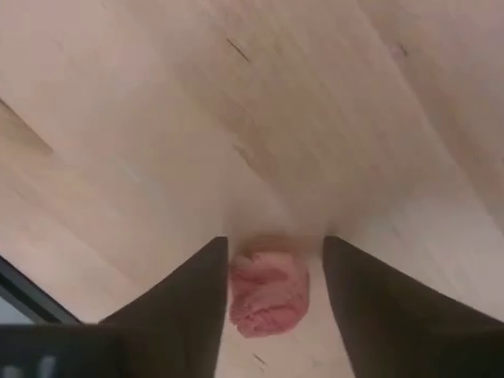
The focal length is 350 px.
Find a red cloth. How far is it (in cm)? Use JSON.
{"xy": [269, 270], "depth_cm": 10.4}
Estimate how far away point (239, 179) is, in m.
0.100
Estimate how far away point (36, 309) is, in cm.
14.2
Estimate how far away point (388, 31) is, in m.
0.077
